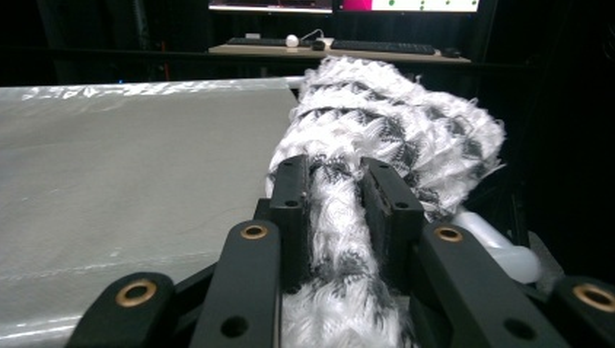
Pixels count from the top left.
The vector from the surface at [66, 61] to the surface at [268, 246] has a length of 162.6 cm.
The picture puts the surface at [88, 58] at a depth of 118.0 cm.
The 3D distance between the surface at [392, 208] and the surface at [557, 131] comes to 126.0 cm.
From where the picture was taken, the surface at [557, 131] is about 103.6 cm away.
